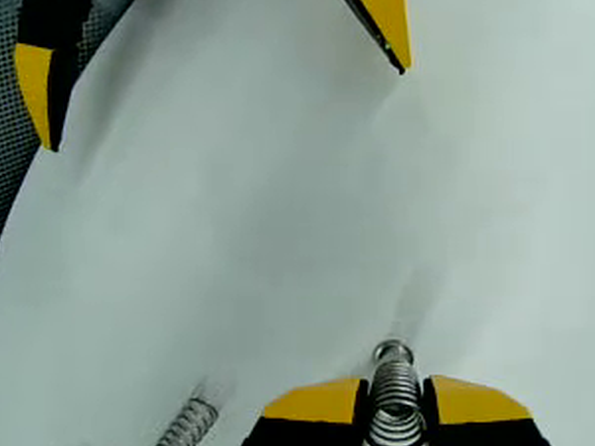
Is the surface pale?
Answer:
Yes, it's a pale whitish grey.
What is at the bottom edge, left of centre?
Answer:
It is a metal coil spring.
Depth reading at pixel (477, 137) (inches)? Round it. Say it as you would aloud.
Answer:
Seven inches
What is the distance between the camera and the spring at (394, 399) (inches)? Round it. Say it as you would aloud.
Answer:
Four inches
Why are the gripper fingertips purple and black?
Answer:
They aren't purple; they're yellow and black.
